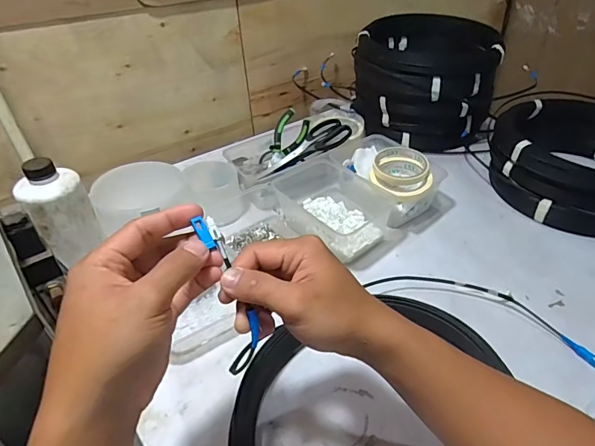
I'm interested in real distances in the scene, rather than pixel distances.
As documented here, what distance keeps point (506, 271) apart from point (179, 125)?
71.3 centimetres

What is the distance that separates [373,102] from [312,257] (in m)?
0.573

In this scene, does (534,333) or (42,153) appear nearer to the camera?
(534,333)

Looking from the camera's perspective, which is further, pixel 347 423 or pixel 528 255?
pixel 528 255

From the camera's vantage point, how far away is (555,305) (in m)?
0.506

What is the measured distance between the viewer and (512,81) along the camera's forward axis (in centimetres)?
137.6

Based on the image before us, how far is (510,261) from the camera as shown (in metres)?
0.578

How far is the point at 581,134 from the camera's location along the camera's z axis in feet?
2.503

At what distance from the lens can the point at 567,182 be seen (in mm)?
585

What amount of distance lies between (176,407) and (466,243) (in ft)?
1.456

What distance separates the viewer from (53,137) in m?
0.800

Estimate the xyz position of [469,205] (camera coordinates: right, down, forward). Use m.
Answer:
(0.293, -0.029, 0.685)

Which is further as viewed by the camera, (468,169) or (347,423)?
(468,169)

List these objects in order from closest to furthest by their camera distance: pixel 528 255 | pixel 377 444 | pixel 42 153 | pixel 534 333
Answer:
1. pixel 377 444
2. pixel 534 333
3. pixel 528 255
4. pixel 42 153

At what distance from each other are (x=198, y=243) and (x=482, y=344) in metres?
0.318

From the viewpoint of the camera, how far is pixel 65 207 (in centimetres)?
53.7

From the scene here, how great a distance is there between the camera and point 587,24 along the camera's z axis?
111.5cm

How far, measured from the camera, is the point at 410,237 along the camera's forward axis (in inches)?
24.87

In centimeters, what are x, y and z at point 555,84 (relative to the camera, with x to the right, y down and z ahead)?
(82.5, -44.6, 126.2)

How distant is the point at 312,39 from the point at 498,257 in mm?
694

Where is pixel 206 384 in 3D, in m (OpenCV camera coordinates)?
(-0.098, 0.177, 0.471)

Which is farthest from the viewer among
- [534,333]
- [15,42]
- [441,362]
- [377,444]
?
[15,42]

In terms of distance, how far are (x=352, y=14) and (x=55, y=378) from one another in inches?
41.50
